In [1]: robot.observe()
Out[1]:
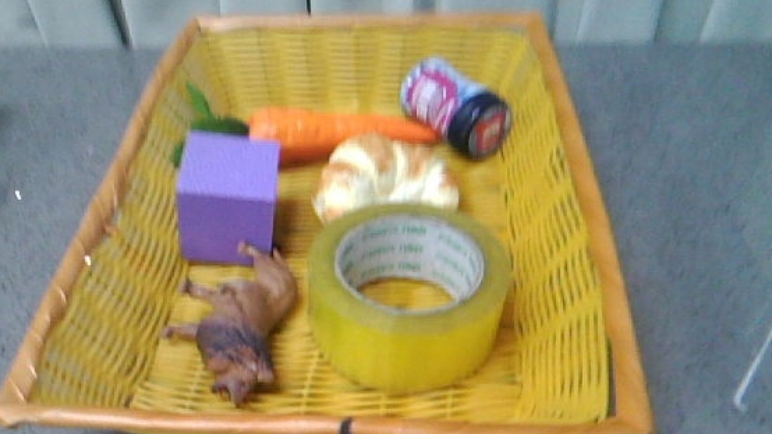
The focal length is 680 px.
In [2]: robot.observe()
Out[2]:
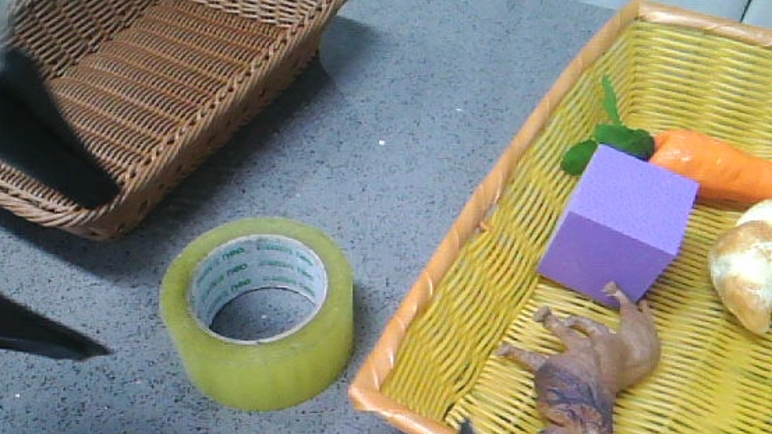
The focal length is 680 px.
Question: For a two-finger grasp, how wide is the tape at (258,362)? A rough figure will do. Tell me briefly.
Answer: For the tape at (258,362), the width is 11 cm.

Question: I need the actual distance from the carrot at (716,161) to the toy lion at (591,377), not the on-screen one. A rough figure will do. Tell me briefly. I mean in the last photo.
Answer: The carrot at (716,161) and the toy lion at (591,377) are 19 cm apart.

